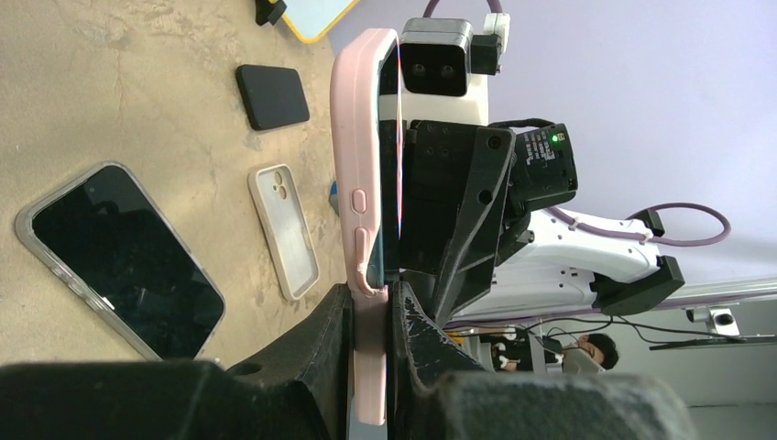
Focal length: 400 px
How far is the phone at 95,229 from the end effector fingertips in cm? -> Distance from the fingertips to the phone at 95,229: 19.8 centimetres.
How much reach is still needed along the approach axis to get level with the pink case at 360,60 in cm? -> The forward offset of the pink case at 360,60 from the gripper's fingertips along the gripper's pointing direction is 2.2 centimetres.
